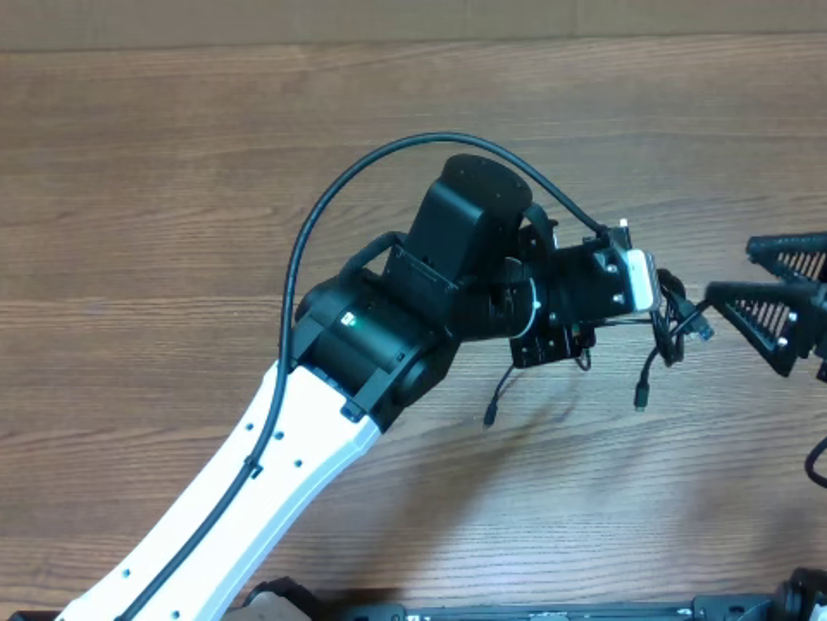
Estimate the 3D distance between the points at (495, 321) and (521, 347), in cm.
6.9
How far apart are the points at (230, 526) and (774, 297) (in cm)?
36.6
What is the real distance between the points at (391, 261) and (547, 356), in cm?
14.7
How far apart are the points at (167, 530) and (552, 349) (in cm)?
27.3
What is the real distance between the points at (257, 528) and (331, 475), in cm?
5.3
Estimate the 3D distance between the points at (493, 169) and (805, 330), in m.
0.230
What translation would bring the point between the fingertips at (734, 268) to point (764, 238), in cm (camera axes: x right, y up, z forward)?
2.8, 2.4, 1.7
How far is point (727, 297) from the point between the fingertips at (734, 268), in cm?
4.5
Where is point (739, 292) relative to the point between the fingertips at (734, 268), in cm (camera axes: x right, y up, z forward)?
-0.9, -1.9, -4.4
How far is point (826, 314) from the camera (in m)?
0.504
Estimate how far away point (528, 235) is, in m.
0.575
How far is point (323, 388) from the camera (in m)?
0.428
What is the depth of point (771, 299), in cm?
53.2
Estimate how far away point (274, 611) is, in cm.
64.3
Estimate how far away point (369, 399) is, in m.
0.426
